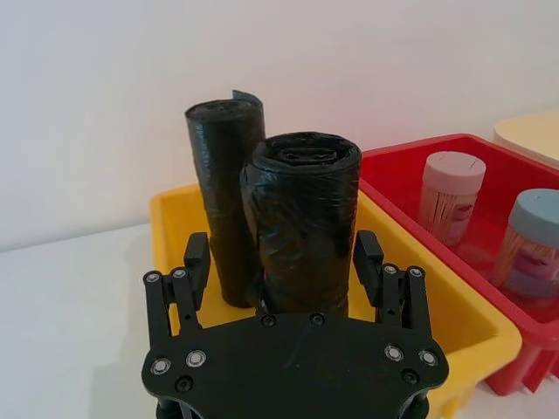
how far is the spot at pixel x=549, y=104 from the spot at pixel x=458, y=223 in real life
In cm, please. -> 36.2 cm
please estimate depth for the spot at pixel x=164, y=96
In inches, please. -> 13.1 in
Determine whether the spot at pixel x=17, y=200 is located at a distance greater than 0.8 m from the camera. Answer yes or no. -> No
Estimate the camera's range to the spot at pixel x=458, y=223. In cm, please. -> 34.3 cm
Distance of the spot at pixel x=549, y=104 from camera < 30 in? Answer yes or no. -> Yes
